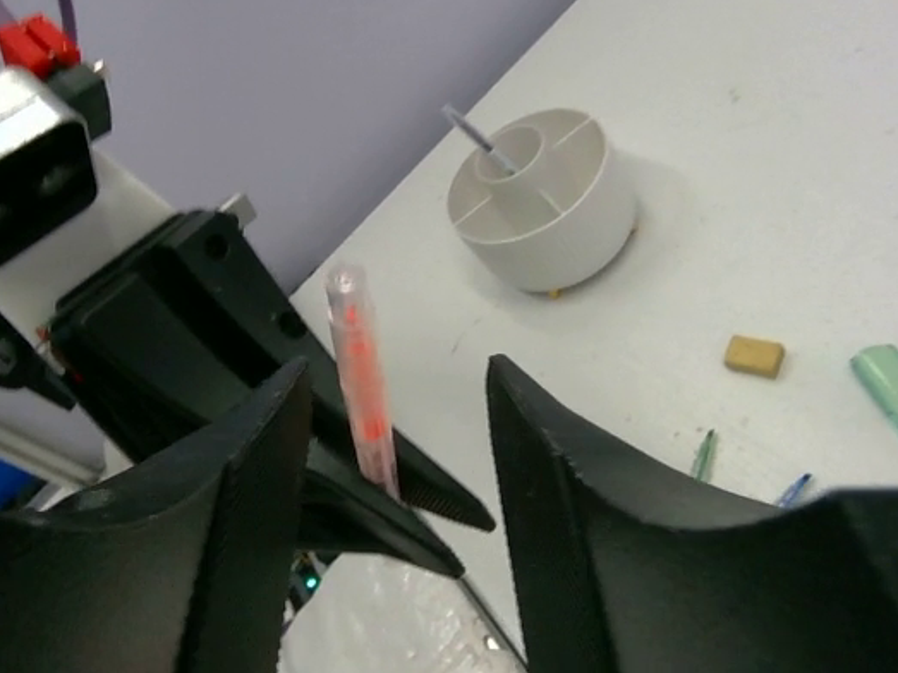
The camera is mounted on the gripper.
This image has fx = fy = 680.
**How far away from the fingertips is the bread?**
Can't see any bread

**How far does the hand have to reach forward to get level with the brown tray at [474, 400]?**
Brown tray not visible

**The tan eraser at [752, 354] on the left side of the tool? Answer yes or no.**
No

